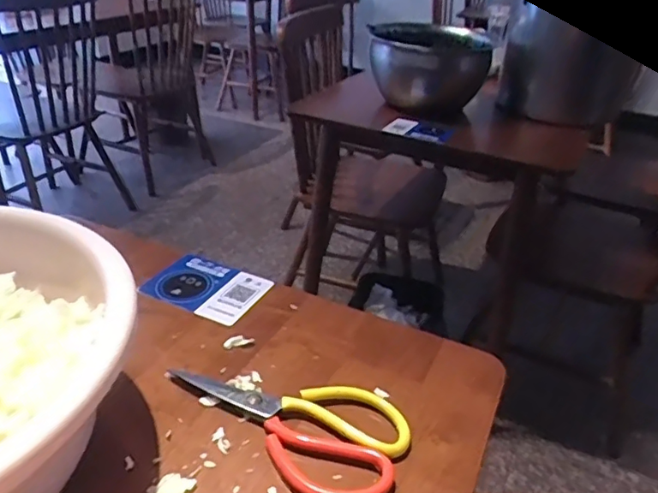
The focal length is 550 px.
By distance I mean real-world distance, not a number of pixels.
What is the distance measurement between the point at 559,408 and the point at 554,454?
0.807 ft

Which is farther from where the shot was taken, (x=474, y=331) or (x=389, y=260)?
(x=389, y=260)

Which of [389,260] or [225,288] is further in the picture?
[389,260]

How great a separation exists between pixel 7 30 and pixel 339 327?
5.784 feet

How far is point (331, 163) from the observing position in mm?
1307

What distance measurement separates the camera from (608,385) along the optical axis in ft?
4.626

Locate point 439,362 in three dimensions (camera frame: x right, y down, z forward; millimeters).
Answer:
(107, 113, 532)

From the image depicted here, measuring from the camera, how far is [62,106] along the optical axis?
6.667 ft

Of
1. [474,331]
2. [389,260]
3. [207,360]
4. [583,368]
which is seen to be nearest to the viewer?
[207,360]

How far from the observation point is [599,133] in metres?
1.860

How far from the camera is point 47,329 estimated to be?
0.371 metres

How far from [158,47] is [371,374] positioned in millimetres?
2380

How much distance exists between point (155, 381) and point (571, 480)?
1.170 meters

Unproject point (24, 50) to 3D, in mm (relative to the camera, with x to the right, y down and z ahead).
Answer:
(-1011, -650, 1819)

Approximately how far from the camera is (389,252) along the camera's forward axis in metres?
2.298

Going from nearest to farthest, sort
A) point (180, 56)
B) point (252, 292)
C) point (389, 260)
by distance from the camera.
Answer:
1. point (252, 292)
2. point (389, 260)
3. point (180, 56)

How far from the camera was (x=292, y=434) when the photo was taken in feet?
1.414

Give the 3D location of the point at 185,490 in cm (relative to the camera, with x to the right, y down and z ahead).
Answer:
(-10.3, 17.6, 39.4)

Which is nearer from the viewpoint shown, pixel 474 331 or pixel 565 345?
pixel 565 345

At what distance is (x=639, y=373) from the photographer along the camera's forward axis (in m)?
1.402

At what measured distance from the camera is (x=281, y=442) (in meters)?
0.428

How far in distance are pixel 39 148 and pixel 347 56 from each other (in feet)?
4.819

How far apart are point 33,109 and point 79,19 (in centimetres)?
35.8
